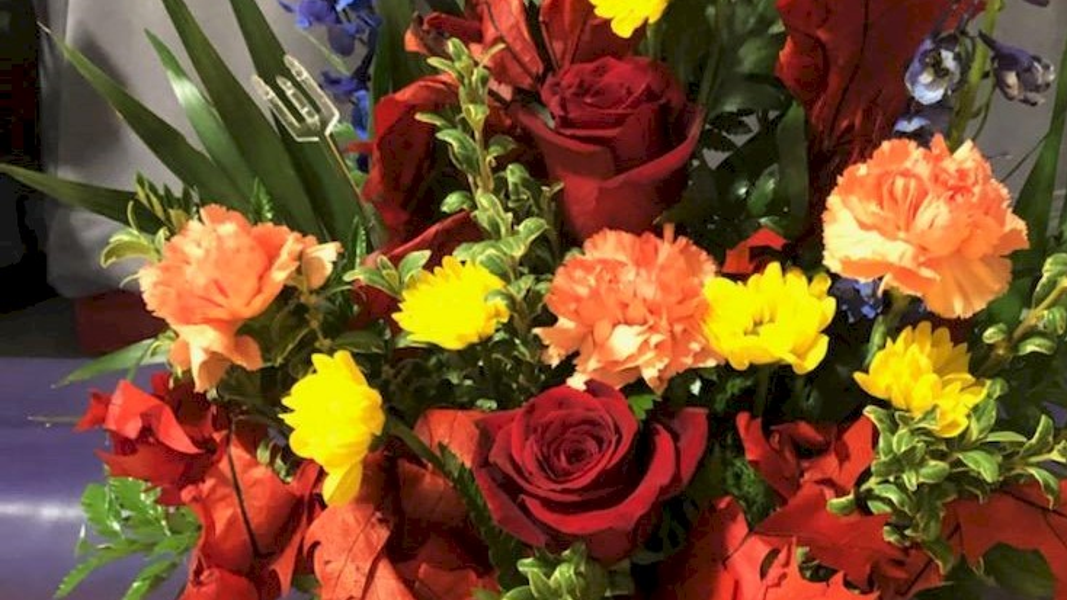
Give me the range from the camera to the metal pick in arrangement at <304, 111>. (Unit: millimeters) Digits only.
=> 1073
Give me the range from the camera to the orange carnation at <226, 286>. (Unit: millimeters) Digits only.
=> 961
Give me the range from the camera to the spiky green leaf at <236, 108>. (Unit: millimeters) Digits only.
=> 1184
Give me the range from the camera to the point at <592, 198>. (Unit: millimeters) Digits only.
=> 1020
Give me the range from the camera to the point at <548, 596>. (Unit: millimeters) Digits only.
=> 961
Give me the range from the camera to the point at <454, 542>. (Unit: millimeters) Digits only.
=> 1027
